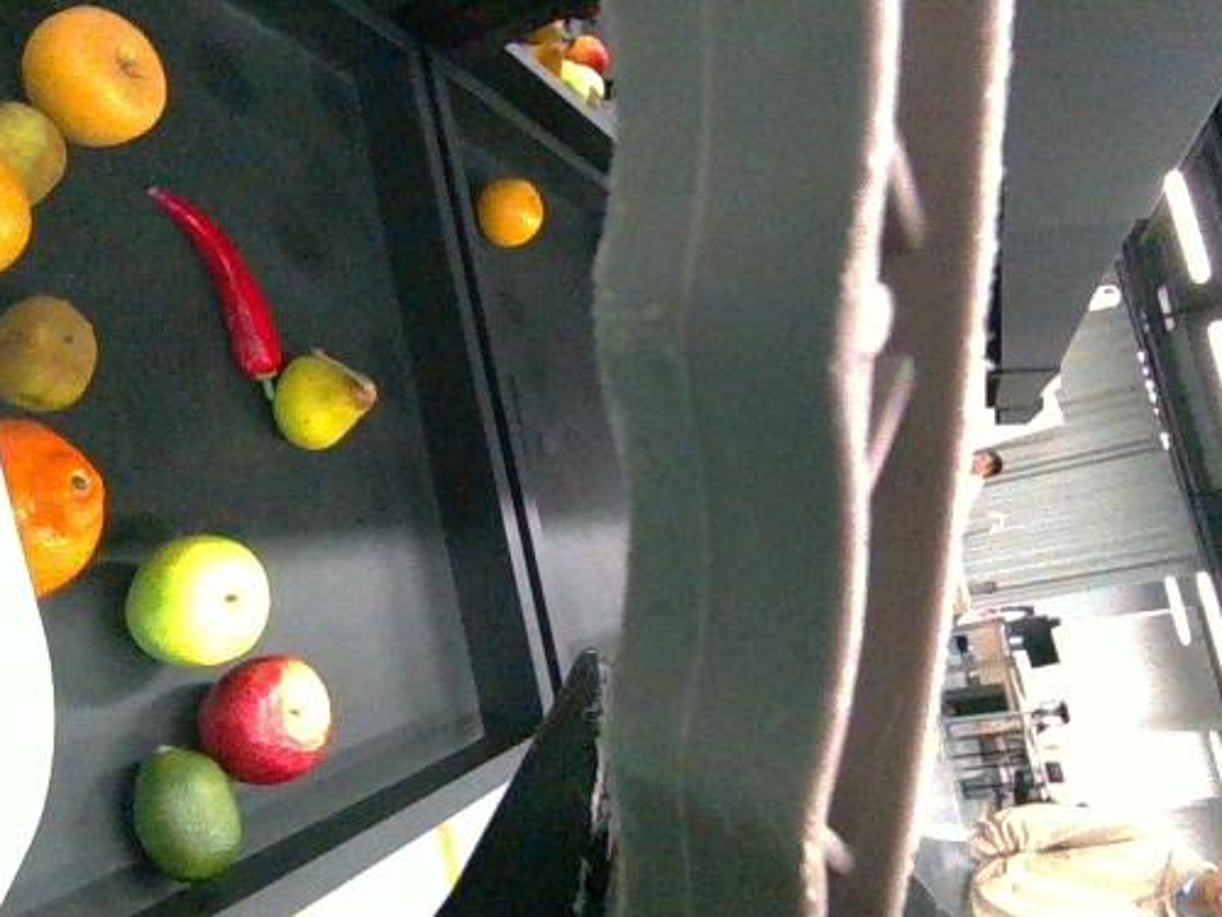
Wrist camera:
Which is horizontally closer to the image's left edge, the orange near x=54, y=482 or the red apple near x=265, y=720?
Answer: the orange
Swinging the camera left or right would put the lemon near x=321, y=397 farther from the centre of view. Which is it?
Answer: right
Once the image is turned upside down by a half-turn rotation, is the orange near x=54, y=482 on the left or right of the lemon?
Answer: right
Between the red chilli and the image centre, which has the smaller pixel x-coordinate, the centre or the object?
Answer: the object
